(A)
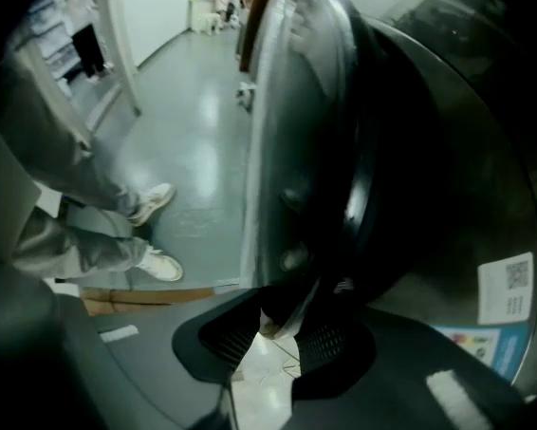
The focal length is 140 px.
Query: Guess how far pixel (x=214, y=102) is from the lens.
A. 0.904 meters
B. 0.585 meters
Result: A. 0.904 meters
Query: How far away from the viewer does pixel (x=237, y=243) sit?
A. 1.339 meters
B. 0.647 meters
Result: B. 0.647 meters
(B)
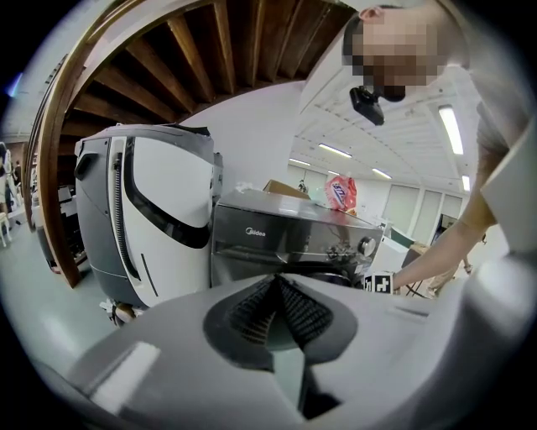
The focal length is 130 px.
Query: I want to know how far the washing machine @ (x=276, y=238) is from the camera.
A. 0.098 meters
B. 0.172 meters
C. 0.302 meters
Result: C. 0.302 meters
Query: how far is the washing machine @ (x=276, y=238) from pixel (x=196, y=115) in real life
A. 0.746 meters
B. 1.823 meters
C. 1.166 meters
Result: B. 1.823 meters
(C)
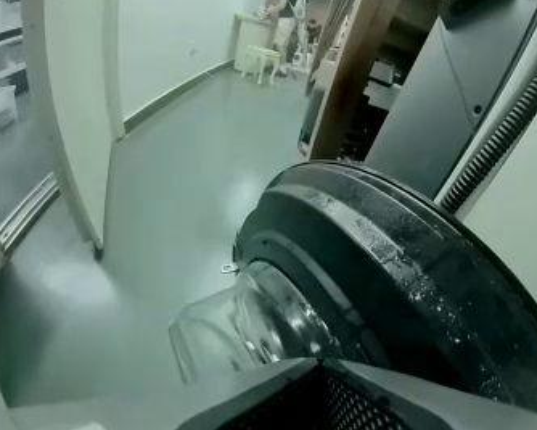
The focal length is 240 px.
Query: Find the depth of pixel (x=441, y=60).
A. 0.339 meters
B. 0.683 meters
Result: A. 0.339 meters
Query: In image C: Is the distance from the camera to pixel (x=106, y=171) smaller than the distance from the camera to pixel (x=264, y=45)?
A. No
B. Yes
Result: B. Yes
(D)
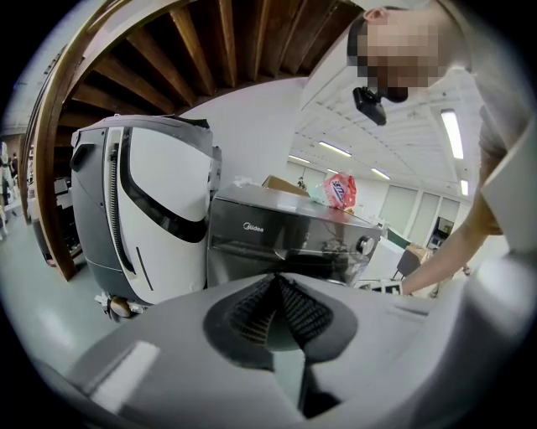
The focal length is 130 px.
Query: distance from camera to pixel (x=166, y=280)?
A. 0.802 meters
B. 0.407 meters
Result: B. 0.407 meters
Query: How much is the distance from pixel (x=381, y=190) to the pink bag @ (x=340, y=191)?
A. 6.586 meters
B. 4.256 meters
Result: A. 6.586 meters
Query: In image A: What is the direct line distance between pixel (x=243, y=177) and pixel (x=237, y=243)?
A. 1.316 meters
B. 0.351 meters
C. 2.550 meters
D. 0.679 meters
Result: B. 0.351 meters
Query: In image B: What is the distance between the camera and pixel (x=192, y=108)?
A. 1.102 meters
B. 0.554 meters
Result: A. 1.102 meters
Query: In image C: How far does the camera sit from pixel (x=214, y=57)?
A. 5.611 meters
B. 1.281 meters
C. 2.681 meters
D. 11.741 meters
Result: C. 2.681 meters
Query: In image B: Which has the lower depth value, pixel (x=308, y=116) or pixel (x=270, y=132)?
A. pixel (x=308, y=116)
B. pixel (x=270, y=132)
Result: B. pixel (x=270, y=132)
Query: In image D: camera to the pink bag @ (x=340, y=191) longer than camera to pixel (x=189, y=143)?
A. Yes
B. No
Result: A. Yes
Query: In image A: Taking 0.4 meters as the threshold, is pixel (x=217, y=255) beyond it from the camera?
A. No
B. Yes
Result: B. Yes
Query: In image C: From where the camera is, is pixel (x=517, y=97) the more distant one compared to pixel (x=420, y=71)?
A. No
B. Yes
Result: A. No
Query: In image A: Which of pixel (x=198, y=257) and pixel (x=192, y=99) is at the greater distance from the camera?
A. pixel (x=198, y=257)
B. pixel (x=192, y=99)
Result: B. pixel (x=192, y=99)
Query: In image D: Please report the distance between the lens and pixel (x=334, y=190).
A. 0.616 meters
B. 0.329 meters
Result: A. 0.616 meters
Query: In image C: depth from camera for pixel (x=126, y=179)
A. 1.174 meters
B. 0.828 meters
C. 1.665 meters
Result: A. 1.174 meters
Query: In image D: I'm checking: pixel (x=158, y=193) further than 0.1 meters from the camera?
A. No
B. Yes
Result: B. Yes
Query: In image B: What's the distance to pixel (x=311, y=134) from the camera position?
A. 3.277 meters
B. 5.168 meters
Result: A. 3.277 meters
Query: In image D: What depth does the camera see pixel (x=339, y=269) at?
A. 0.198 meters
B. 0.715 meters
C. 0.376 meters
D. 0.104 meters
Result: C. 0.376 meters
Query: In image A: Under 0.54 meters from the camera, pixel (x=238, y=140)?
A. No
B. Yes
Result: A. No
